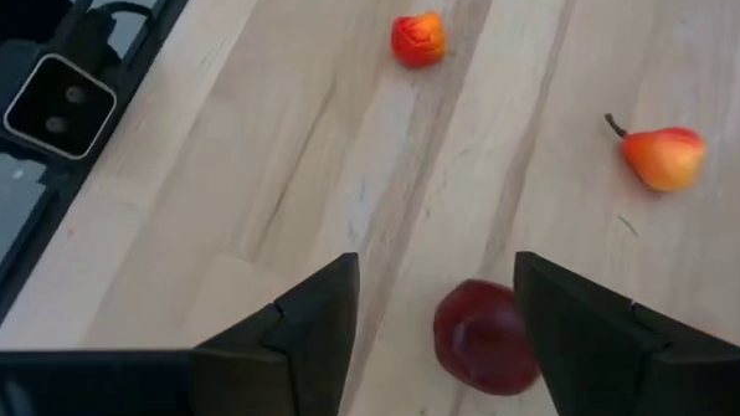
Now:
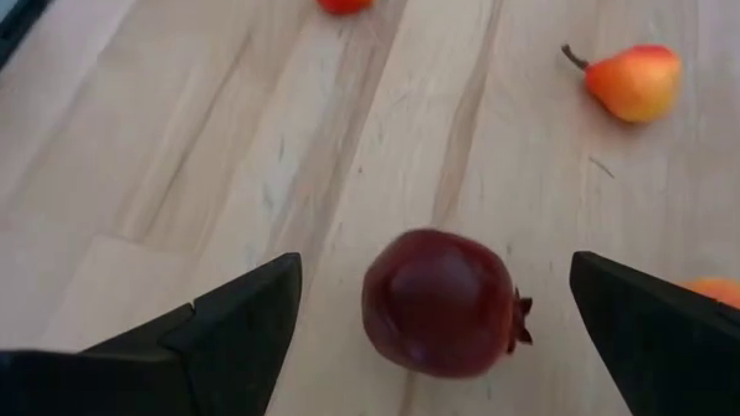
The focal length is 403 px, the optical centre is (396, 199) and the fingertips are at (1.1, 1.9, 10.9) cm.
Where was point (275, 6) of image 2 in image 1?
[356, 55]
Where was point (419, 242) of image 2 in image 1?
[481, 293]
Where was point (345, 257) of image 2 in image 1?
[414, 284]
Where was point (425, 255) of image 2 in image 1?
[486, 305]
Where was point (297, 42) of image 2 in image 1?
[375, 91]
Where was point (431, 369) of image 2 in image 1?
[483, 386]
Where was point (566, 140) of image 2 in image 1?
[600, 199]
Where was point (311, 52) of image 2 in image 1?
[387, 101]
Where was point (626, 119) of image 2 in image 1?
[653, 188]
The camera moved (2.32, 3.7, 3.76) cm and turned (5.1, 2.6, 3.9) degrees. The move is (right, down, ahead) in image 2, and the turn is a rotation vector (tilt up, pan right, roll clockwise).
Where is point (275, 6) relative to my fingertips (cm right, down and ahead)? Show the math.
Same point in image 1: (356, 55)
Lens distortion: small
Corrected for the turn = (356, 55) rotated by (-5.1, -2.6, -3.9) degrees = (330, 97)
Disparity in y = 97 - 6 = 91 px
Pixels from centre = 97 - 199 = -102 px
Depth = (focal length · move down - pixels from centre · move ahead) / disparity = (403 · 3.7 - (-102) · 3.76) / 91 = (1491.1 - (-383.52)) / 91 = 1874.62 / 91 = 20.6 cm
Right of the camera = (x - centre x) · depth / focal length = (275 - 396) · 20.6 / 403 = -6.2 cm
Down from the camera = (y - centre y) · depth / focal length = (6 - 199) · 20.6 / 403 = -9.9 cm
Offset = (right, down, depth) - fingertips = (-6.2, -9.9, 20.6) - (1.1, 1.9, 10.9) = (-7.3, -11.8, 9.7) cm
Is that point where the fingertips would close? no
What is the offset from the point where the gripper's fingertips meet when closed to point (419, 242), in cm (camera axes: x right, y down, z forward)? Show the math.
Same point in image 1: (481, 293)
Lens distortion: small
Corrected for the turn = (481, 293) rotated by (-5.1, -2.6, -3.9) degrees = (471, 325)
Disparity in y = 325 - 242 = 83 px
Pixels from centre = 325 - 199 = 126 px
Depth = (focal length · move down - pixels from centre · move ahead) / disparity = (403 · 3.7 - 126 · 3.76) / 83 = (1491.1 - 473.76) / 83 = 1017.34 / 83 = 12.3 cm
Right of the camera = (x - centre x) · depth / focal length = (419 - 396) · 12.3 / 403 = 0.7 cm
Down from the camera = (y - centre y) · depth / focal length = (242 - 199) · 12.3 / 403 = 1.3 cm
Offset = (right, down, depth) - fingertips = (0.7, 1.3, 12.3) - (1.1, 1.9, 10.9) = (-0.4, -0.6, 1.4) cm
Is that point where the fingertips would close? maybe
